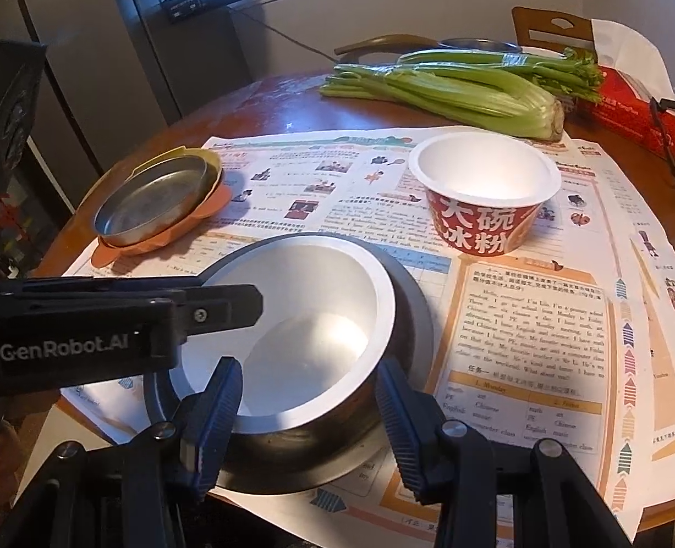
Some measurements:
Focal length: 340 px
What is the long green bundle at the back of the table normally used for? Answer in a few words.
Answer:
Eating or cooking, as a vegetable
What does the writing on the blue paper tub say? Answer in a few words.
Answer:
The tub is red, not blue; it says 大碗冰粉
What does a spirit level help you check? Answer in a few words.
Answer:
Whether a surface is level
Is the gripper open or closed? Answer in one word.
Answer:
Open
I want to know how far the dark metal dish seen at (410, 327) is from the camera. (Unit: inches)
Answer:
5.9in
